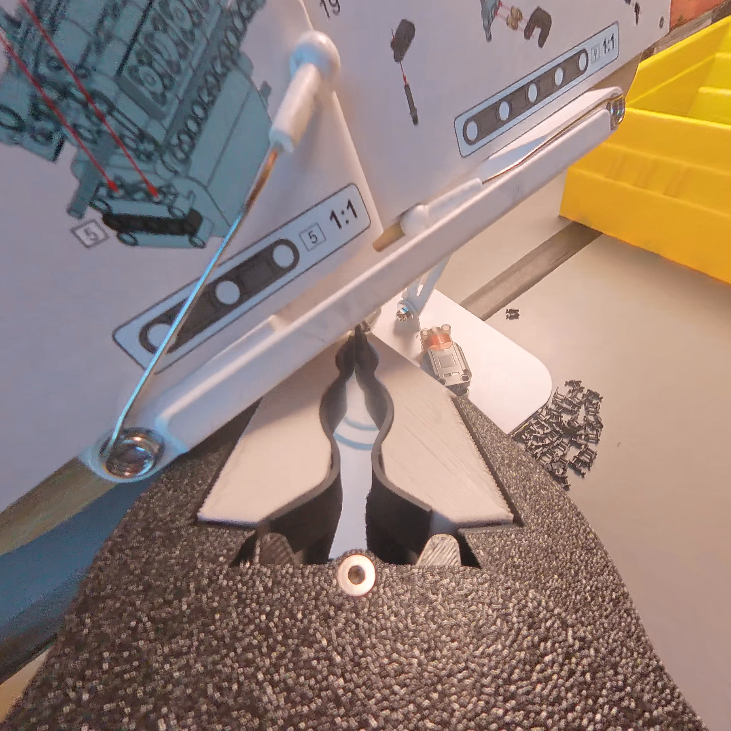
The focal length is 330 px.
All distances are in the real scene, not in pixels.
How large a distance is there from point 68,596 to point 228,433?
0.241 m

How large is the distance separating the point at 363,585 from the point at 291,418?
46 mm

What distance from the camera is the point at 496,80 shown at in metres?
0.105

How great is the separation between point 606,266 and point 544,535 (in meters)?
0.322

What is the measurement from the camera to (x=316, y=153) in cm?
7.6

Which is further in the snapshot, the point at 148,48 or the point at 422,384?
the point at 422,384

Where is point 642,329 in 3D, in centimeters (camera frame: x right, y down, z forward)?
(21.3, -2.8, 25.3)

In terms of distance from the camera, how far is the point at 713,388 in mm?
218

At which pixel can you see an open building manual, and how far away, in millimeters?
(100, 274), 57 millimeters

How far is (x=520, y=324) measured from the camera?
276 millimetres

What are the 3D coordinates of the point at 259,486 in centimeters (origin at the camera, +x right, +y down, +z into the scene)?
(-2.3, 2.6, 7.0)

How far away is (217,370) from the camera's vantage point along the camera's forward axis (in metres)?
0.074

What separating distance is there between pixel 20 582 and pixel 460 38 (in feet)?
1.239

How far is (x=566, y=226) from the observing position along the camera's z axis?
33.8 cm

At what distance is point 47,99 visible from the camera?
0.047 meters

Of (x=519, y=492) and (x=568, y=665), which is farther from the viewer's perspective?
(x=519, y=492)

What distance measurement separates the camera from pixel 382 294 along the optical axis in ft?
0.295

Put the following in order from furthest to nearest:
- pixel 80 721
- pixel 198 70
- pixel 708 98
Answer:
pixel 708 98
pixel 198 70
pixel 80 721
